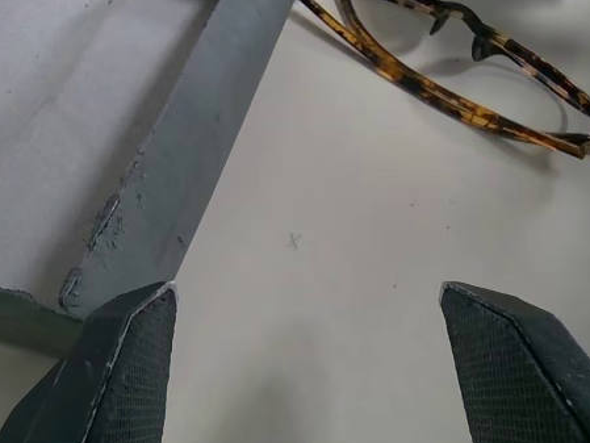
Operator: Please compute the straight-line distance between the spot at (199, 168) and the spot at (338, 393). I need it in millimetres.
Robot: 66
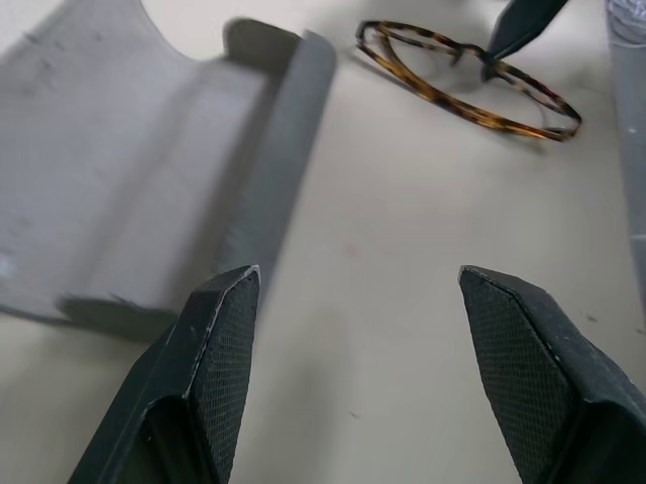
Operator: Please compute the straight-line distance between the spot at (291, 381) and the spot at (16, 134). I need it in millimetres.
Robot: 128
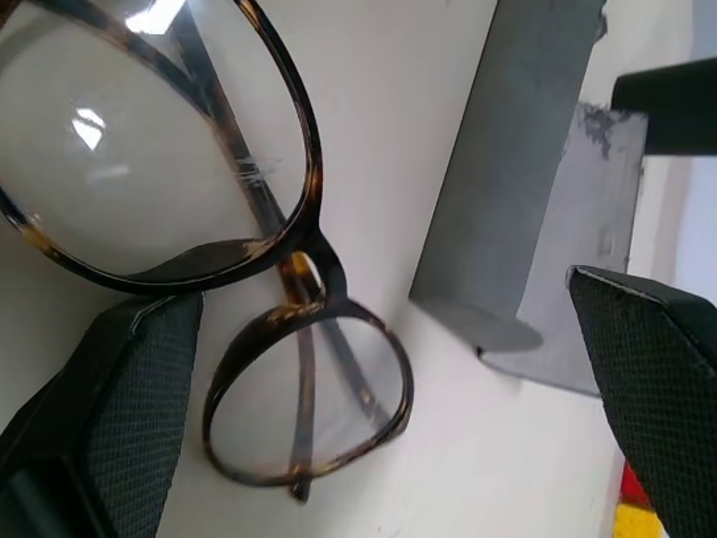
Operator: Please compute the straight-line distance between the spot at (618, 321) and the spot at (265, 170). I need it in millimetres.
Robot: 72
